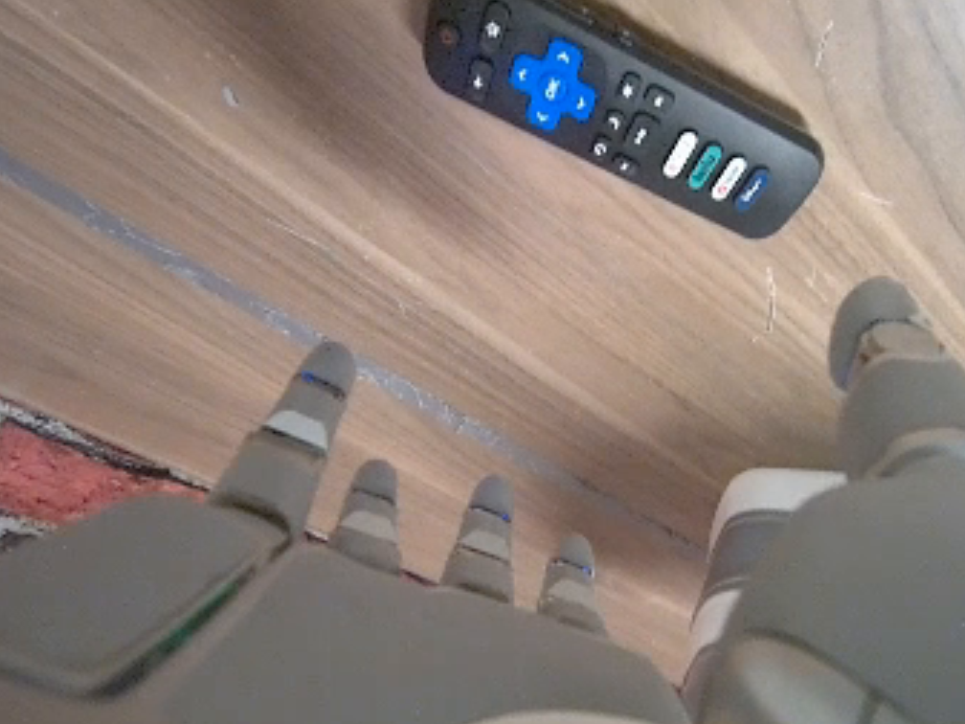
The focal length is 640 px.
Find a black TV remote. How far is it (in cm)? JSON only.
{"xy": [524, 53], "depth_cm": 20.3}
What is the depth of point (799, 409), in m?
0.348
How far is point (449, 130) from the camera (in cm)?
24.8
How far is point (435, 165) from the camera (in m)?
0.260
